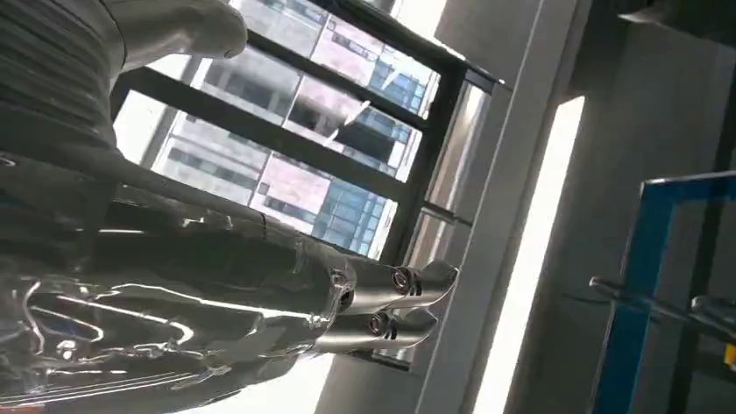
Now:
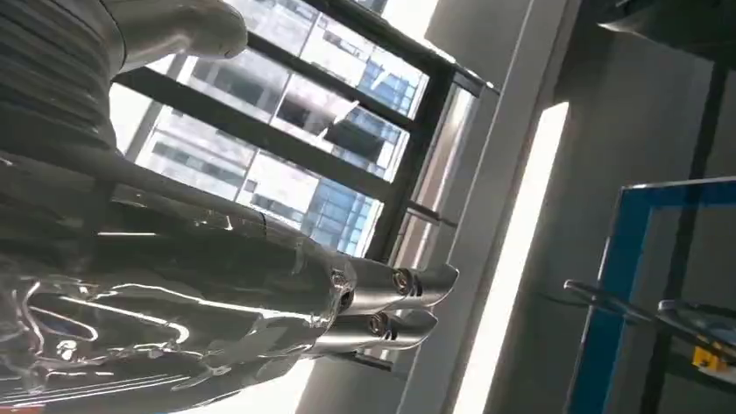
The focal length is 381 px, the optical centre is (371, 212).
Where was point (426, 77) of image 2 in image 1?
[437, 75]
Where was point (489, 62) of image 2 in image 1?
[501, 58]
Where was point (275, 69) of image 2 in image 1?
[285, 72]
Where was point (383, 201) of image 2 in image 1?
[396, 201]
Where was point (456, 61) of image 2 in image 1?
[466, 59]
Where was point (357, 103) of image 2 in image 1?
[367, 103]
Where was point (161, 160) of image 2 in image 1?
[176, 165]
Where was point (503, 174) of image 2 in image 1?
[517, 172]
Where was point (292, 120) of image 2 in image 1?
[303, 122]
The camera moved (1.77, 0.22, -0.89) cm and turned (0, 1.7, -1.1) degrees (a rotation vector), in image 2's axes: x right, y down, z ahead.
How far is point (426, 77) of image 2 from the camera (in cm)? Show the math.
Same point in image 1: (437, 75)
Lens distortion: small
Corrected for the turn = (437, 75) rotated by (0, -1.7, 1.1) degrees = (428, 77)
Disparity in x = 428 - 426 = 2 px, too small to triangulate
Depth ≈ 307.9 cm
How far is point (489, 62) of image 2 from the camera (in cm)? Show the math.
Same point in image 1: (501, 58)
Lens distortion: small
Corrected for the turn = (501, 58) rotated by (0, -1.7, 1.1) degrees = (491, 62)
Disparity in x = 491 - 489 = 2 px, too small to triangulate
Depth ≈ 313.2 cm
